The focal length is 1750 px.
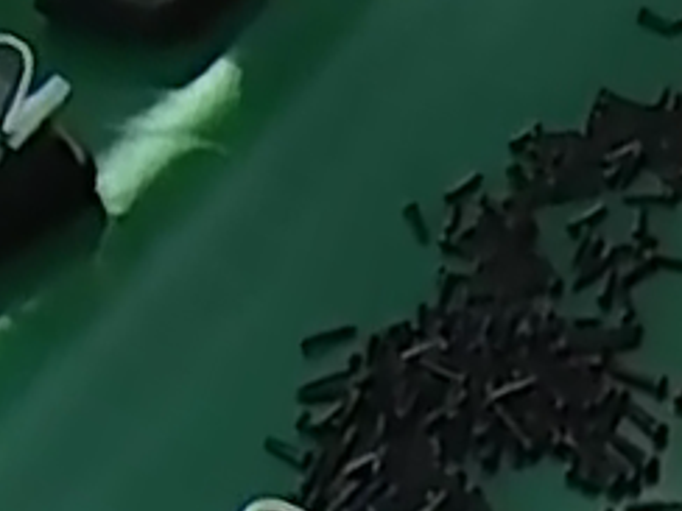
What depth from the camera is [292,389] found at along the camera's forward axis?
0.47 meters

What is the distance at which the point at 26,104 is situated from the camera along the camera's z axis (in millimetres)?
549

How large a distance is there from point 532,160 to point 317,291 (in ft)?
0.30

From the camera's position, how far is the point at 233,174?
1.797 ft

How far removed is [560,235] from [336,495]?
12.3 cm

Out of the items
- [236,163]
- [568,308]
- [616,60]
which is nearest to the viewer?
[568,308]

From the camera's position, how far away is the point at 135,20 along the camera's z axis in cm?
65.7

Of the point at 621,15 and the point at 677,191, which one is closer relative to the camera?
the point at 677,191

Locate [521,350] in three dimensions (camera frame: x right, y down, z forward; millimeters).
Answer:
(48, 26, 467)

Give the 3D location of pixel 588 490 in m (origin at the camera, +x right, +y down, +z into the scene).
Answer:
(0.061, 0.058, 0.428)

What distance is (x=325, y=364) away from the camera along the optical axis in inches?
18.85

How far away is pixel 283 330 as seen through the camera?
489 mm

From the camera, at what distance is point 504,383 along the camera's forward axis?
1.494 feet

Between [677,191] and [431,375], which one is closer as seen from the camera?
[431,375]

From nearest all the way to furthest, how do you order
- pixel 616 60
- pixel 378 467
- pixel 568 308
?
pixel 378 467
pixel 568 308
pixel 616 60

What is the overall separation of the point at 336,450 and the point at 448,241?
0.10 m

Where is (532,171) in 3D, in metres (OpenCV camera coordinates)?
(0.060, -0.026, 0.542)

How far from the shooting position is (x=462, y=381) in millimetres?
460

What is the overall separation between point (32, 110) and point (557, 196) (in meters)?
0.16

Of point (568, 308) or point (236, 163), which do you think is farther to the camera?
point (236, 163)

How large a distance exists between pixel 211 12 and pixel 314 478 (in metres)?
0.27

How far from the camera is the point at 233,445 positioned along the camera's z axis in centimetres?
45.4

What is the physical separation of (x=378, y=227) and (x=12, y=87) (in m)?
0.13
